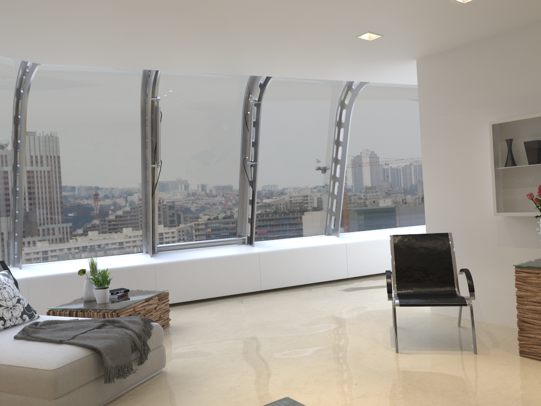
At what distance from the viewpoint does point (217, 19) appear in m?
3.82

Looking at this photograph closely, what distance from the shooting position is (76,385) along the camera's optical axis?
311 centimetres

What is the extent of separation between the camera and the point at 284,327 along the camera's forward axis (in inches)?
202

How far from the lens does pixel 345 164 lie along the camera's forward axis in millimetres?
7485

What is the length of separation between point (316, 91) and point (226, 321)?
3.69 m

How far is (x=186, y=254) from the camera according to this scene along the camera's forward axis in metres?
6.73

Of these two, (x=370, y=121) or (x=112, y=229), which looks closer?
(x=112, y=229)

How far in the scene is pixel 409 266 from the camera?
4.76 meters

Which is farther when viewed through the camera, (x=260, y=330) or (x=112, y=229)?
(x=112, y=229)

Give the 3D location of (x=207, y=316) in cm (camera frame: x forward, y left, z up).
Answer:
(581, 78, -141)

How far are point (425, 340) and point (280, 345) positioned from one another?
137 centimetres

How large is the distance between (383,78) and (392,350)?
11.7 feet

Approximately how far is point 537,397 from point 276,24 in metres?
3.42

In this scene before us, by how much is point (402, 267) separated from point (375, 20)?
2390 millimetres

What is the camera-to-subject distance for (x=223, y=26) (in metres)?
3.98

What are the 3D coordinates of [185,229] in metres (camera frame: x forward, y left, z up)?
(7.00, 1.27, -0.39)

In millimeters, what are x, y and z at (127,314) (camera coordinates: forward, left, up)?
(4698, 1438, -1120)

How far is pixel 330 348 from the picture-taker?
14.2ft

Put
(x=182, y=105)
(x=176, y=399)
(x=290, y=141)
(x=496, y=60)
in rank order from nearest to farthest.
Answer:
(x=176, y=399), (x=496, y=60), (x=182, y=105), (x=290, y=141)

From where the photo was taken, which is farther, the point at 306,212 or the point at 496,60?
the point at 306,212

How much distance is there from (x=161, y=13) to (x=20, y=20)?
3.55 ft

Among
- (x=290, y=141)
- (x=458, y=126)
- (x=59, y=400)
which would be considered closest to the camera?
(x=59, y=400)

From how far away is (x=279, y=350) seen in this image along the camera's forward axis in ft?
14.3
